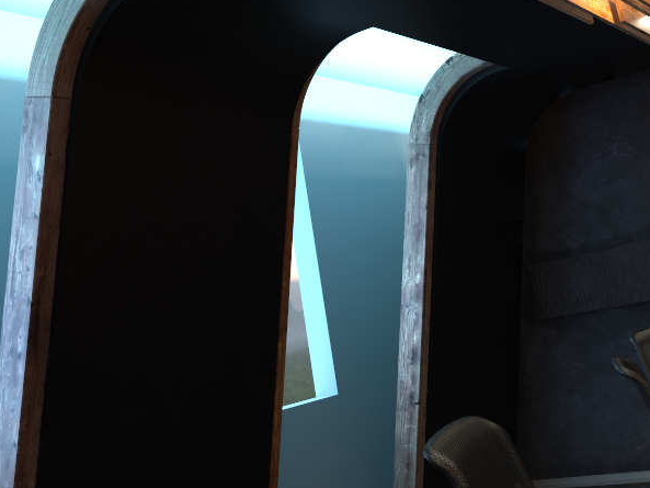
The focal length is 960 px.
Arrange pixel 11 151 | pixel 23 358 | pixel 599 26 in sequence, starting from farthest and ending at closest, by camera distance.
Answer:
pixel 599 26 > pixel 11 151 > pixel 23 358

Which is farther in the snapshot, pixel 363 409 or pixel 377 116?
pixel 377 116

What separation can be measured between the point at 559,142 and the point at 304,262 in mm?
2367

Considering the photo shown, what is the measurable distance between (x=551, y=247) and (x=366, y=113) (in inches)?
77.7

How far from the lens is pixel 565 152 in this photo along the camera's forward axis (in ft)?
26.1

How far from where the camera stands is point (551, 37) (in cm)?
594

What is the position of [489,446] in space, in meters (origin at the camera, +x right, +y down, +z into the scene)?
(0.40, 0.48, 2.44)

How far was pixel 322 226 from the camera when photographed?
765 centimetres

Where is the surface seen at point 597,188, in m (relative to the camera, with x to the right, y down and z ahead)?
(2.23, -0.44, 7.80)

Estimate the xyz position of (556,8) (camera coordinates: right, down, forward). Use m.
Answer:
(1.22, -1.23, 4.90)

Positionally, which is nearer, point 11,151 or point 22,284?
point 22,284

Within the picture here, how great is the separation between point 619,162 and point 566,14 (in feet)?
8.24

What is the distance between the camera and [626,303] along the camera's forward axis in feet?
25.2

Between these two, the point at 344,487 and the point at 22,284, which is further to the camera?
the point at 344,487

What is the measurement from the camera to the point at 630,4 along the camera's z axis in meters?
5.07

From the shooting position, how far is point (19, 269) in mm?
4231

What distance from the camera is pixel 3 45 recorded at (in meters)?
5.44

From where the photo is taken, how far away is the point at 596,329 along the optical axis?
787 centimetres

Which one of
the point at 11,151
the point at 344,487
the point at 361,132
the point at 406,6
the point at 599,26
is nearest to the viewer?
the point at 406,6

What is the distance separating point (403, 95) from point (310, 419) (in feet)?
11.1

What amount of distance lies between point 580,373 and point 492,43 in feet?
10.7

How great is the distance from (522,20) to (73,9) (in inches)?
104

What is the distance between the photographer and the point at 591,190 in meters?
7.83
